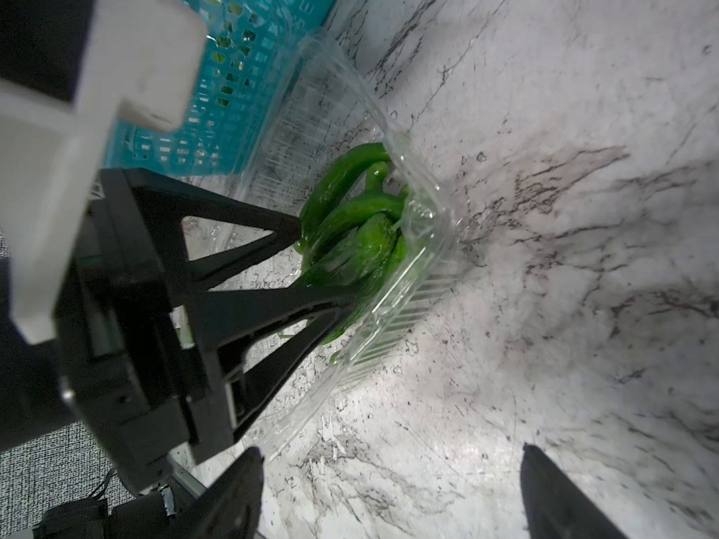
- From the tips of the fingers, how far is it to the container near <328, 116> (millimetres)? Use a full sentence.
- The container near <328, 116> is located 219 millimetres from the end effector's fingertips.
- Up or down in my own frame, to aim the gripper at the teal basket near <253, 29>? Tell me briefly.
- It's up in the gripper's frame.
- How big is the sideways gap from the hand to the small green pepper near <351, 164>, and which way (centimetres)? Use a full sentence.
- Lining my fingers up with the small green pepper near <351, 164> takes a sideways move of 2.3 centimetres left.
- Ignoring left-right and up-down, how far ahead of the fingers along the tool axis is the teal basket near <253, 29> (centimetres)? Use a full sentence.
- Projected onto the approach axis, the distance from the fingertips to the teal basket near <253, 29> comes to 19.9 centimetres.
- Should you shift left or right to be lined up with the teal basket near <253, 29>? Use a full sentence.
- To bring the tool in line with the teal basket near <253, 29>, nudge it left.
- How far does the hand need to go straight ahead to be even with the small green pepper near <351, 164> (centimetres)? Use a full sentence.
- The fingertips would draw even with the small green pepper near <351, 164> after a forward move of 12.2 centimetres.
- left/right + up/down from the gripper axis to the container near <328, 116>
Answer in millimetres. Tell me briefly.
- Move 48 millimetres left and 82 millimetres up.
